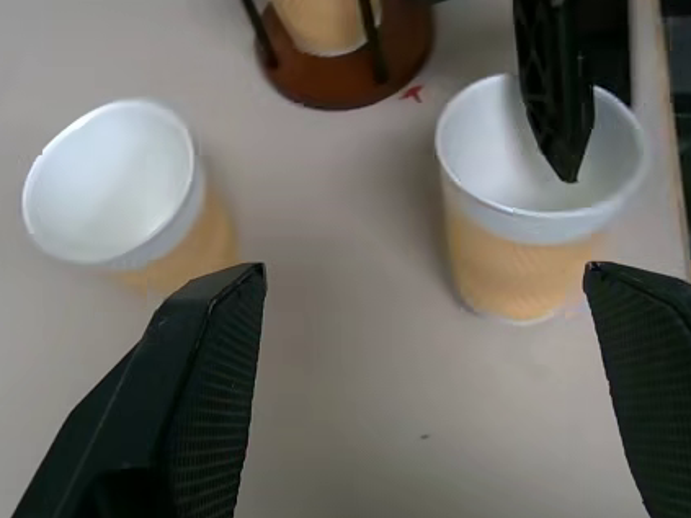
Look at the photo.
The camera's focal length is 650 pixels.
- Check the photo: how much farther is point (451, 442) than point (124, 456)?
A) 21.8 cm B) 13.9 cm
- A)
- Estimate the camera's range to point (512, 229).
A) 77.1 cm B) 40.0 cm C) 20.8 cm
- C)
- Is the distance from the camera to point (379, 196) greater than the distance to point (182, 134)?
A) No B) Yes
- B)
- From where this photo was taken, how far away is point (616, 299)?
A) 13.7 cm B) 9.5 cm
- B)
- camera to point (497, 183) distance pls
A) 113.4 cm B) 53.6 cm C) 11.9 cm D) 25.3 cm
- D)
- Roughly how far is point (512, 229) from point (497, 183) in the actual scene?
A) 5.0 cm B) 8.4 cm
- A)
